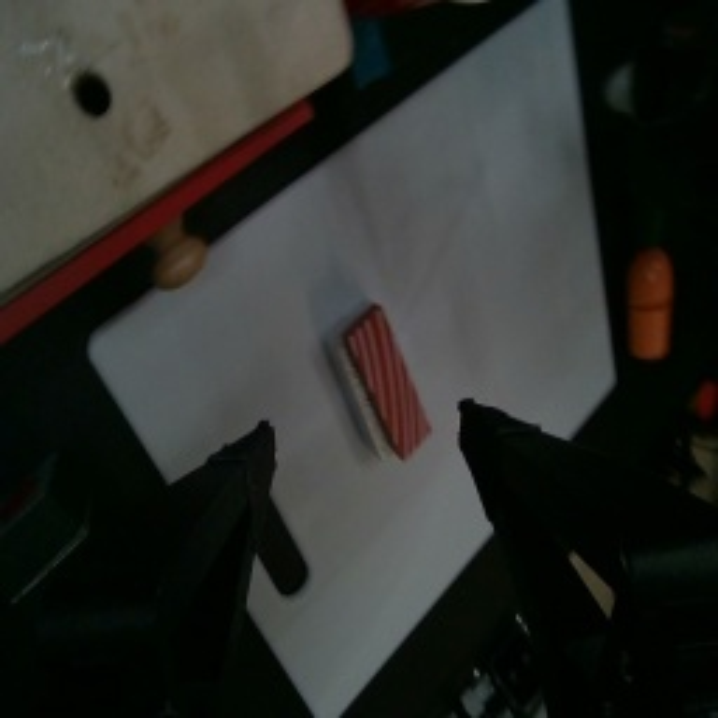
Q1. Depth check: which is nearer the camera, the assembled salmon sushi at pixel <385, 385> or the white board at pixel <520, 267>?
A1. assembled salmon sushi

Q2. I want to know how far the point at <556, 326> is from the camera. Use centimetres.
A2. 38.2

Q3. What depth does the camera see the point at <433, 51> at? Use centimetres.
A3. 27.8

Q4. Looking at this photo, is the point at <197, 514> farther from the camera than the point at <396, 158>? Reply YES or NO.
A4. NO

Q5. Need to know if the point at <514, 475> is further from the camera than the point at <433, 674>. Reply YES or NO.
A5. NO

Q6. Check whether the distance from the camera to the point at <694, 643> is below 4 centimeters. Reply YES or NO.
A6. NO

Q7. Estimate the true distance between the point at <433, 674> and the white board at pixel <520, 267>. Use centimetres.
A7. 27.9

